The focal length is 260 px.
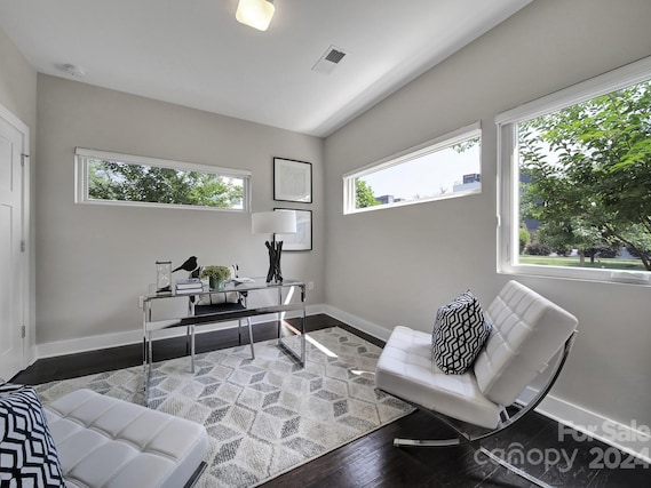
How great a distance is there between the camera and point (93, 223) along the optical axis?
2.53 metres

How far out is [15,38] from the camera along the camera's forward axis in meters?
1.92

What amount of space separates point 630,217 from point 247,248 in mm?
3241

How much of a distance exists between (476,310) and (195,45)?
2.84 metres

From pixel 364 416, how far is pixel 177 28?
120 inches

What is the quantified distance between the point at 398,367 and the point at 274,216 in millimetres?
1554

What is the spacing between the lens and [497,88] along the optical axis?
2.07 meters

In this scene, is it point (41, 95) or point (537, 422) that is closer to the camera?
point (537, 422)

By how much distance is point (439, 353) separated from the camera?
1.64 metres

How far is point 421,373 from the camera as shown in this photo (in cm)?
152

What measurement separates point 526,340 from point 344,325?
2.39 metres

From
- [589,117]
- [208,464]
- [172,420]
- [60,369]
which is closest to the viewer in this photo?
[172,420]

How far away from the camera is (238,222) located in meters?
3.30

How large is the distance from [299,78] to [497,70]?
165cm

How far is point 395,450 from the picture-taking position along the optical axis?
146cm

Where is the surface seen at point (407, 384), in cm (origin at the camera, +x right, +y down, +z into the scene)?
(43, 75, 144)

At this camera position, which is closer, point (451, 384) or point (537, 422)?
point (451, 384)

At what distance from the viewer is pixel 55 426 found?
98cm

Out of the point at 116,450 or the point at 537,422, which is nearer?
the point at 116,450

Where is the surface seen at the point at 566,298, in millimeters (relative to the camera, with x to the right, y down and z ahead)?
(1495, 343, 1747)

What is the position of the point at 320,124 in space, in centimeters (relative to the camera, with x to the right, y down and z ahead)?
(-8, -163, 358)

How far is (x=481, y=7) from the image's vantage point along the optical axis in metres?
1.88

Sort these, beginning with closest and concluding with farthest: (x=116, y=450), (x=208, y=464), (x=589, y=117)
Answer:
(x=116, y=450) < (x=208, y=464) < (x=589, y=117)
